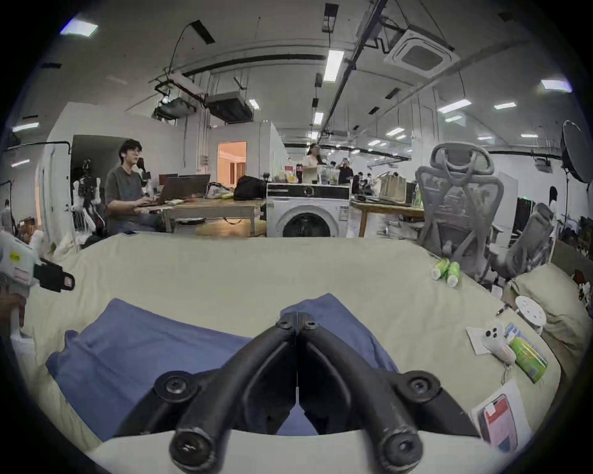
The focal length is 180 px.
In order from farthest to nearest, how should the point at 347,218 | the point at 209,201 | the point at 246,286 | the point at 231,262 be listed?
1. the point at 347,218
2. the point at 209,201
3. the point at 231,262
4. the point at 246,286

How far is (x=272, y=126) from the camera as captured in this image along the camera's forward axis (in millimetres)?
5454

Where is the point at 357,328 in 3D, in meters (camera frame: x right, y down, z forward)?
(0.121, 0.180, 0.303)

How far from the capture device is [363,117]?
21.976 feet

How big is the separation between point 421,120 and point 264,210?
21.819 feet

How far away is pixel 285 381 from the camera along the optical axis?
0.240 feet

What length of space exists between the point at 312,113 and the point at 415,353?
8.216m

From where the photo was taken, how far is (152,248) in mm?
667

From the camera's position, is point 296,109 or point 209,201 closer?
point 209,201

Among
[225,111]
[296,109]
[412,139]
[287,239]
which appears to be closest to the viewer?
[287,239]

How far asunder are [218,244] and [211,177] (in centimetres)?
588.8

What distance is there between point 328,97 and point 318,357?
8.106 m

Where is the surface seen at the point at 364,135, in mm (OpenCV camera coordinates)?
(3226, -4858, 7041)

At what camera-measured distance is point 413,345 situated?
249 millimetres

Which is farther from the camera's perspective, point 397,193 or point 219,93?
point 219,93

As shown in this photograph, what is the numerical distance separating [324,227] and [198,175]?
1.133 meters

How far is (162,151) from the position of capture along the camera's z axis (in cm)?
392.2

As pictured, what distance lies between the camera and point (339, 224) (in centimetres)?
124.0

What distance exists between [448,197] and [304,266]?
0.802 meters

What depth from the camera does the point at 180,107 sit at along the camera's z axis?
3.556m

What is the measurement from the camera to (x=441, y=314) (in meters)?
0.313

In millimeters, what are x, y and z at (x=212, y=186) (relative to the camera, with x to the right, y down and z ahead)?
(-653, -393, 1237)

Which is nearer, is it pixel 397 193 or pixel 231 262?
pixel 231 262
